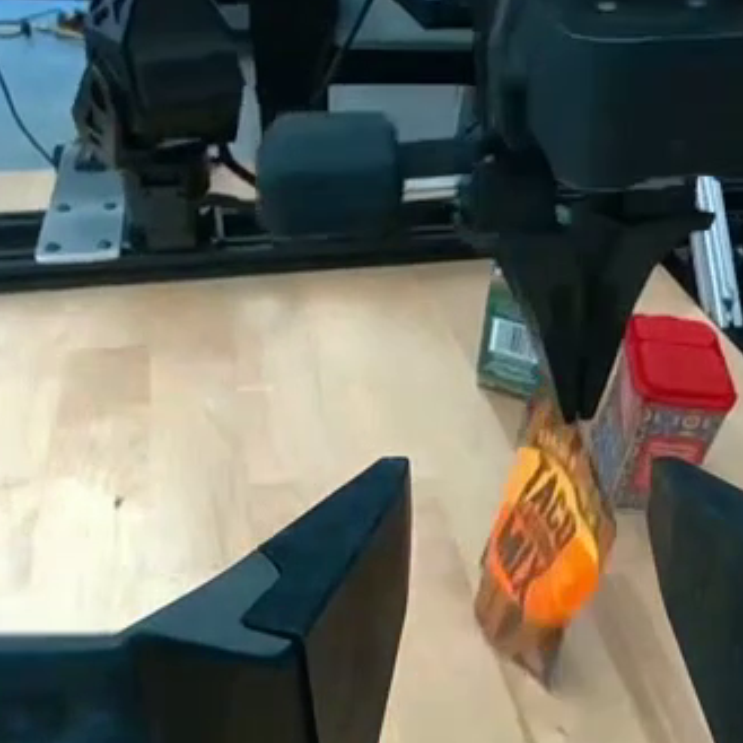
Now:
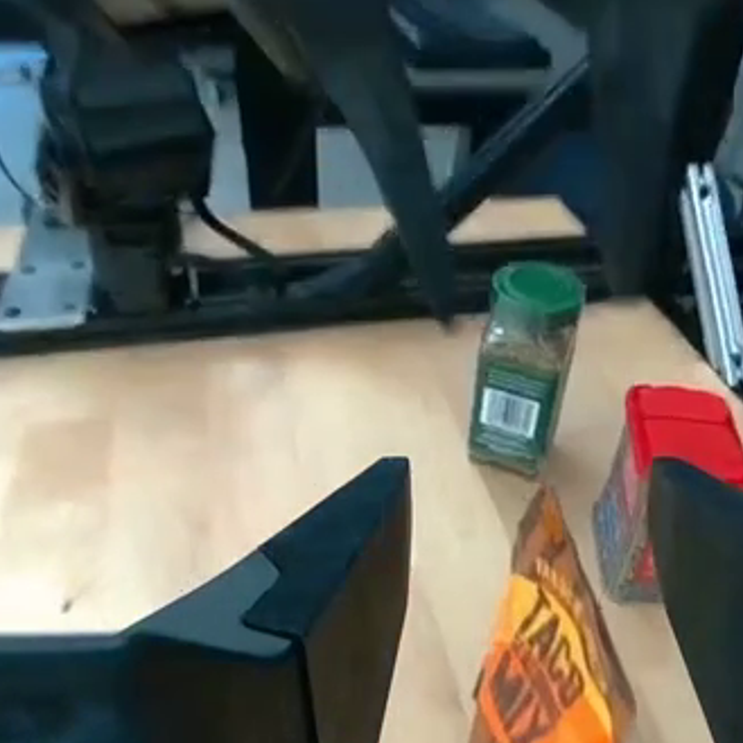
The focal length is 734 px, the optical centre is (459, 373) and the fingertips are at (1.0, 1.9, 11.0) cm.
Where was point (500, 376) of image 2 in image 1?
[507, 308]
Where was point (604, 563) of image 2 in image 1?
[600, 465]
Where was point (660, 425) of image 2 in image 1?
[653, 347]
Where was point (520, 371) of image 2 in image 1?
[526, 310]
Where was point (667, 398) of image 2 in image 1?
[661, 325]
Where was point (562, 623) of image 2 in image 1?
[559, 479]
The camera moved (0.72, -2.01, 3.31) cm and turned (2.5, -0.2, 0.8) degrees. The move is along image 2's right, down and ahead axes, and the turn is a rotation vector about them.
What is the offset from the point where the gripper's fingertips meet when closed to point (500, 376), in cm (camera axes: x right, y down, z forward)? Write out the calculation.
Match in image 1: (507, 308)
Lens distortion: small
Corrected for the turn = (507, 308) rotated by (-2.5, 0.2, -0.8) degrees = (509, 339)
Parallax in y = 339 − 376 = -37 px
Pixels from centre = 339 − 373 = -34 px
Depth = (focal length × move down − pixels from centre × move ahead) ÷ parallax = (734 × (-2.01) − (-34) × 3.31) ÷ (-37) = (-1475.34 − (-112.54)) ÷ (-37) = -1362.8 ÷ (-37) = 36.8 cm
Right of the camera = (x − centre x) × depth ÷ focal length = (500 − 459) × 36.8 ÷ 734 = 2.1 cm
Down from the camera = (y − centre y) × depth ÷ focal length = (376 − 373) × 36.8 ÷ 734 = 0.2 cm
From the fingertips = (right, down, depth) − fingertips = (2.1, 0.2, 36.8) − (1.0, 1.9, 11.0) = (1.1, -1.7, 25.8) cm
Between the fingers? no
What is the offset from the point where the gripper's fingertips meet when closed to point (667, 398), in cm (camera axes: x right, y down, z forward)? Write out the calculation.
Match in image 1: (661, 325)
Lens distortion: small
Corrected for the turn = (661, 325) rotated by (-2.5, 0.2, -0.8) degrees = (663, 354)
Parallax in y = 354 − 398 = -44 px
Pixels from centre = 354 − 373 = -19 px
Depth = (focal length × move down − pixels from centre × move ahead) ÷ parallax = (734 × (-2.01) − (-19) × 3.31) ÷ (-44) = (-1475.34 − (-62.89)) ÷ (-44) = -1412.45 ÷ (-44) = 32.1 cm
Right of the camera = (x − centre x) × depth ÷ focal length = (667 − 459) × 32.1 ÷ 734 = 9.1 cm
Down from the camera = (y − centre y) × depth ÷ focal length = (398 − 373) × 32.1 ÷ 734 = 1.1 cm
From the fingertips = (right, down, depth) − fingertips = (9.1, 1.1, 32.1) − (1.0, 1.9, 11.0) = (8.1, -0.8, 21.1) cm
Between the fingers? no
